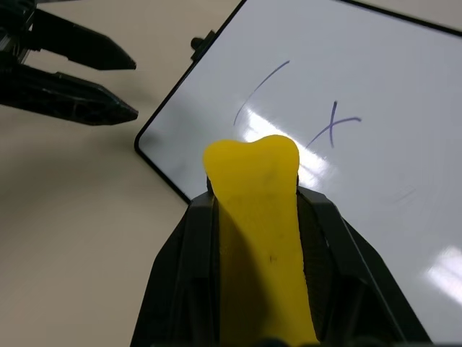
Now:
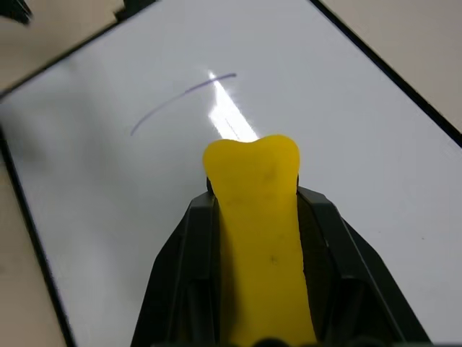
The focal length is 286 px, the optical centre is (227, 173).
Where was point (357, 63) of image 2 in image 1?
[371, 14]
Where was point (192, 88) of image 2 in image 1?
[262, 78]
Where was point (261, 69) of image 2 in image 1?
[304, 47]
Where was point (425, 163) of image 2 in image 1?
[451, 57]
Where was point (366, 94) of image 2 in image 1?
[386, 31]
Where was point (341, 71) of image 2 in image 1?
[362, 24]
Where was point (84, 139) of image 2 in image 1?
[202, 137]
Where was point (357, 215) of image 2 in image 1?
[412, 110]
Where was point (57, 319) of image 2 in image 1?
hidden
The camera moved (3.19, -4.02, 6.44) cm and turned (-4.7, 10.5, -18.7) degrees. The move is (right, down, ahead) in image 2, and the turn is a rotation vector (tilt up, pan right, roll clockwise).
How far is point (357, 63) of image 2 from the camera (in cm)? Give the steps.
Match in image 1: (371, 14)
Lens distortion: small
Corrected for the turn = (371, 14) rotated by (4.7, -10.5, 18.7) degrees = (359, 43)
Parallax in y = 43 - 63 = -20 px
Pixels from centre = 43 - 173 = -130 px
Depth = (focal length * move down - pixels from centre * move ahead) / parallax = (286 * (-4.02) - (-130) * 6.44) / (-20) = (-1149.72 - (-837.2)) / (-20) = -312.52 / (-20) = 15.6 cm
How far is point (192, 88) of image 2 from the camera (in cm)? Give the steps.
Match in image 1: (262, 78)
Lens distortion: small
Corrected for the turn = (262, 78) rotated by (4.7, -10.5, 18.7) degrees = (243, 61)
Parallax in x = 243 - 192 = 51 px
Pixels from centre = 243 - 227 = 16 px
Depth = (focal length * move right - pixels from centre * move ahead) / parallax = (286 * 3.19 - 16 * 6.44) / 51 = (912.34 - 103.04) / 51 = 809.3 / 51 = 15.9 cm
